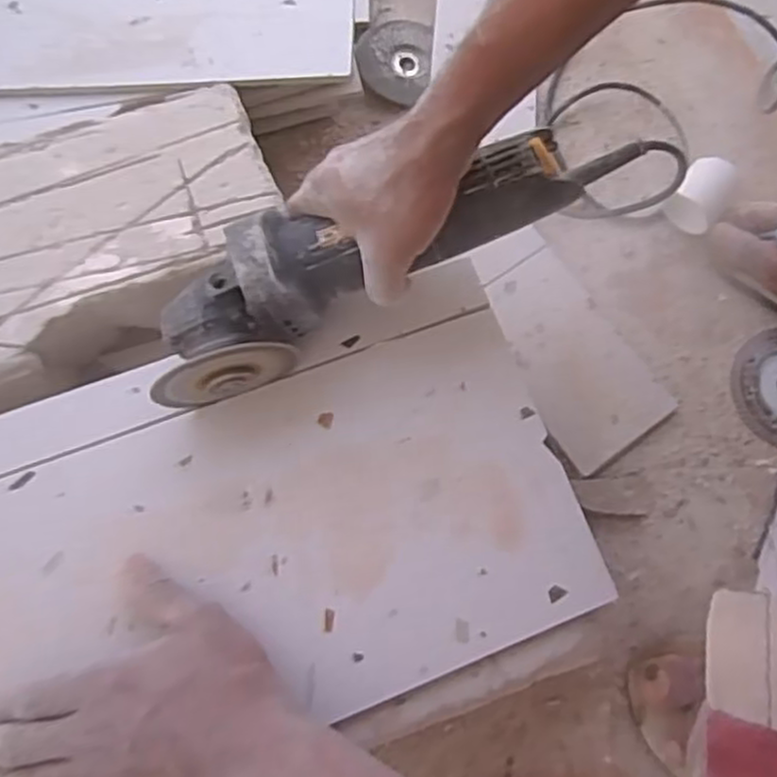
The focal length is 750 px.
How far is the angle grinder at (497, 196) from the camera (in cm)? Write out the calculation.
Edge pixels: (189, 409), (634, 141)
True span ≈ 32.8 cm
Span in pixels = √((634 − 189)² + (409 − 141)²) = 519 px
Distance = focal length × true span ÷ span in pixels = 750 × 32.8 ÷ 519 = 47.4 cm
